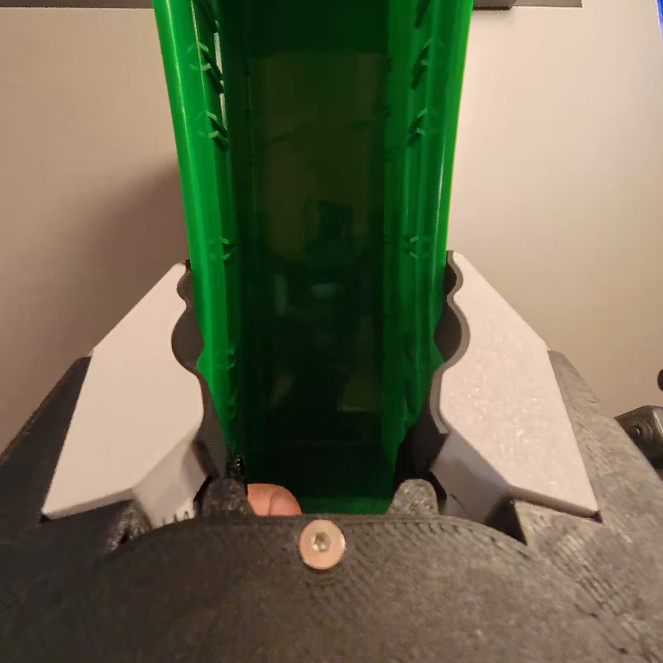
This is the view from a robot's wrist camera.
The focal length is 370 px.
**Question:** Say how far the spot at (x=17, y=159) is from the spot at (x=532, y=542). I need it in mm.
**Answer:** 470

**Question:** In this picture, how far from the camera is the spot at (x=31, y=462)? I need it in mm.
**Answer:** 66

**Question:** depth from camera for the spot at (x=32, y=76)
I need it in mm.
**Answer:** 325

**Question:** From where the camera stands, is the spot at (x=17, y=159) or the spot at (x=532, y=542) closer?
**Answer:** spot at (x=532, y=542)

